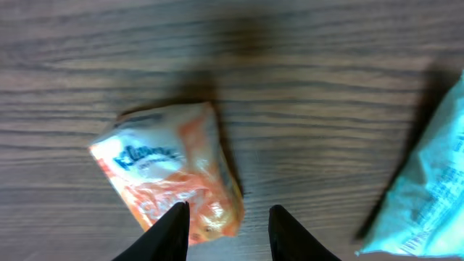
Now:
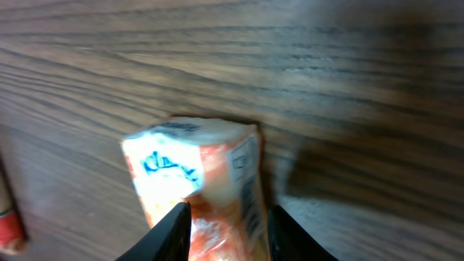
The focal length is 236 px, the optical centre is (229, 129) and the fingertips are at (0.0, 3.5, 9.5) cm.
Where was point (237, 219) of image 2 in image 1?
[218, 177]
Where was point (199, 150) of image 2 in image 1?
[176, 129]
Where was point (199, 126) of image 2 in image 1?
[162, 113]
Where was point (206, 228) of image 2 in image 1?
[192, 195]
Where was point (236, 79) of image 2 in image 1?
[181, 67]
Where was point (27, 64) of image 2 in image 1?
out of view
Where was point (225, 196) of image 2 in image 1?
[205, 161]
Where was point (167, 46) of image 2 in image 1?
[105, 48]
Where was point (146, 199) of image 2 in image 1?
[128, 192]
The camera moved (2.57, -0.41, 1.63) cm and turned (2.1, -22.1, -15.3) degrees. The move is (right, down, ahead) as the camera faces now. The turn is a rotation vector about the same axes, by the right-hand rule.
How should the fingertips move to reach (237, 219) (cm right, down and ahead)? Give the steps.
Match in image 1: (218, 177)
Lens distortion: small
Corrected for the turn = (218, 177) rotated by (-2.1, 22.1, 15.3) degrees = (297, 196)
Parallax in x = 297 − 237 = 60 px
Pixels from centre = 297 − 229 = 68 px
Depth = (focal length × move right − pixels from centre × move ahead) ÷ parallax = (236 × 2.57 − 68 × 1.63) ÷ 60 = (606.52 − 110.84) ÷ 60 = 495.68 ÷ 60 = 8.3 cm
Right of the camera = (x − centre x) × depth ÷ focal length = (237 − 229) × 8.3 ÷ 236 = 0.3 cm
Down from the camera = (y − centre y) × depth ÷ focal length = (219 − 129) × 8.3 ÷ 236 = 3.2 cm
From the fingertips = (right, down, depth) − fingertips = (0.3, 3.2, 8.3) − (0.0, 3.5, 9.5) = (0.3, -0.3, -1.2) cm
Between the fingers? yes
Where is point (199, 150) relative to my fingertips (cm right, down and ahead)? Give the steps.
Match in image 1: (176, 129)
Lens distortion: small
Corrected for the turn = (176, 129) rotated by (-2.1, 22.1, 15.3) degrees = (268, 136)
Parallax in x = 268 − 199 = 69 px
Pixels from centre = 268 − 229 = 39 px
Depth = (focal length × move right − pixels from centre × move ahead) ÷ parallax = (236 × 2.57 − 39 × 1.63) ÷ 69 = (606.52 − 63.57) ÷ 69 = 542.95 ÷ 69 = 7.9 cm
Right of the camera = (x − centre x) × depth ÷ focal length = (199 − 229) × 7.9 ÷ 236 = -1.0 cm
Down from the camera = (y − centre y) × depth ÷ focal length = (150 − 129) × 7.9 ÷ 236 = 0.7 cm
From the fingertips = (right, down, depth) − fingertips = (-1.0, 0.7, 7.9) − (0.0, 3.5, 9.5) = (-1.0, -2.8, -1.6) cm
Between the fingers? no
